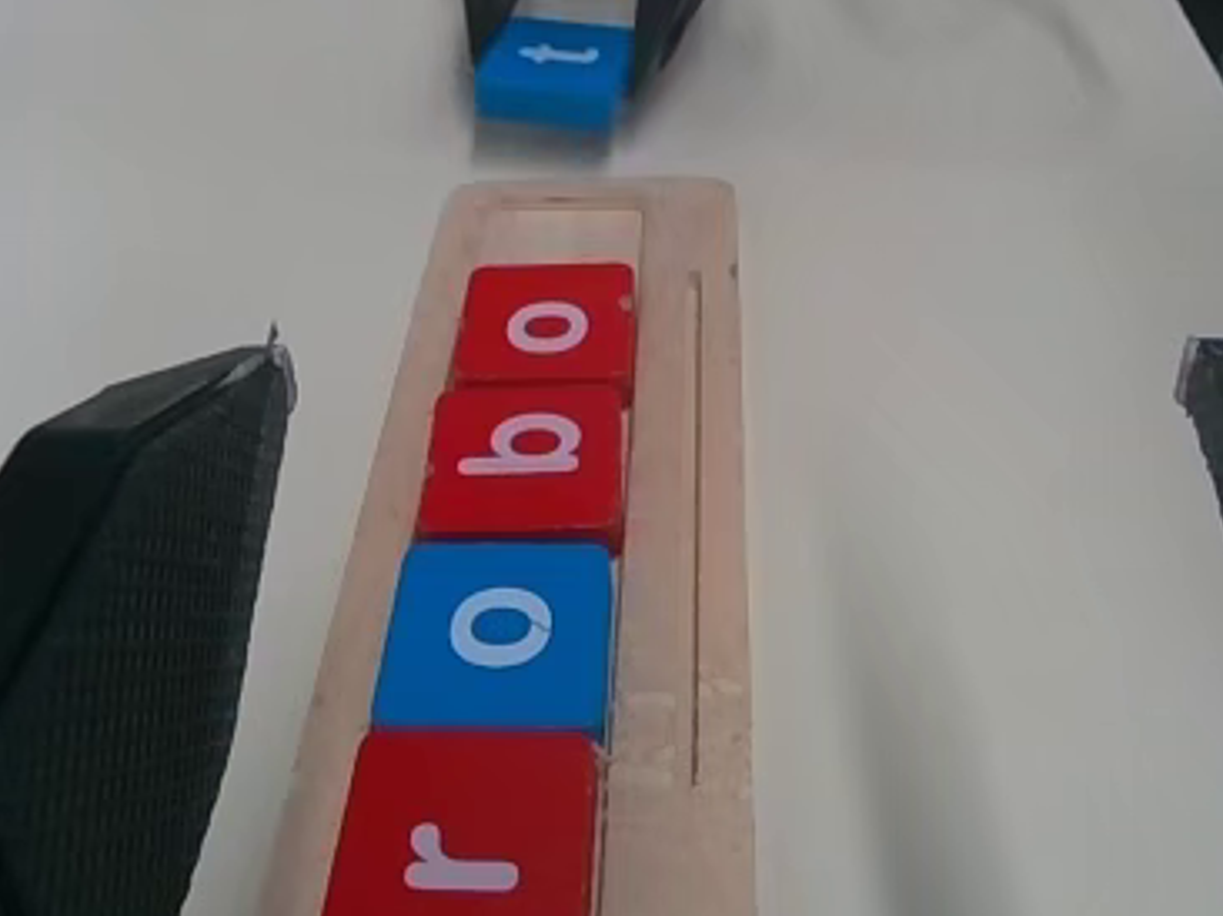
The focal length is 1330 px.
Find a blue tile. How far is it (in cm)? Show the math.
Position in the image: (496, 640)
Edges: (390, 630), (610, 644)
Size in the image = sqrt((610 - 390)^2 + (644 - 630)^2) = 220 px
Real size: about 3.1 cm
Depth = focal length * real size / size in the image = 1330 * 3.1 / 220 = 18.7 cm
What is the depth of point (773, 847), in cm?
16.7
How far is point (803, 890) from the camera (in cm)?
16.2
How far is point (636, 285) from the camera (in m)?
0.249
